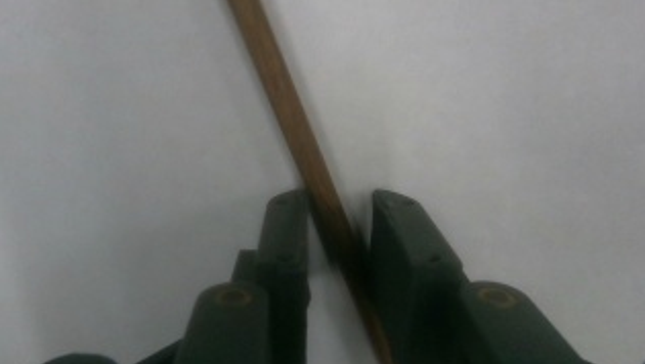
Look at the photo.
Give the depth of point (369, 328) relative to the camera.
That's 4.5 in.
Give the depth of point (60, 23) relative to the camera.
That's 3.8 in.
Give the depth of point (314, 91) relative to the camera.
That's 4.1 in.
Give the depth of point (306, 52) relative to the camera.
That's 4.0 in.
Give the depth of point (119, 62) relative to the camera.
That's 3.9 in.
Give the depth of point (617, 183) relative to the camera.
That's 4.4 in.
